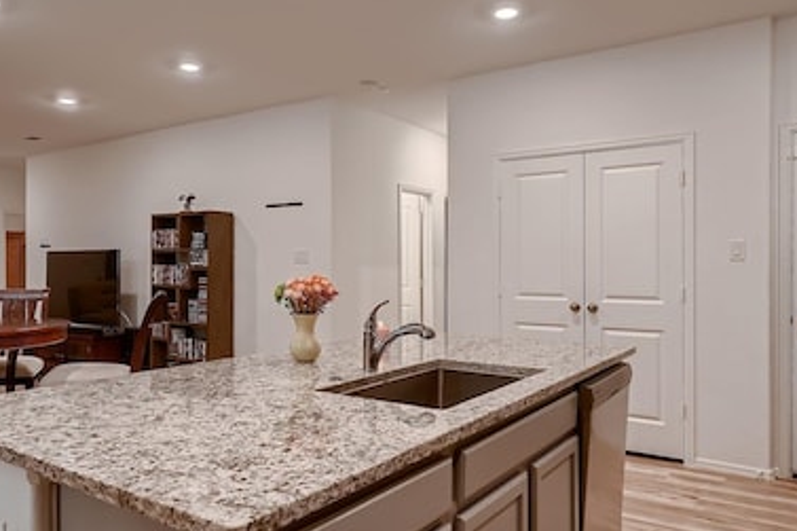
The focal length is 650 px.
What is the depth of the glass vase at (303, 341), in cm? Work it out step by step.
Edges: (305, 313), (305, 364)
True size ≈ 18.2 cm
Apparent size = 364 - 313 = 51 px
Depth = focal length × true size / apparent size = 650 × 18.2 / 51 = 232.0 cm
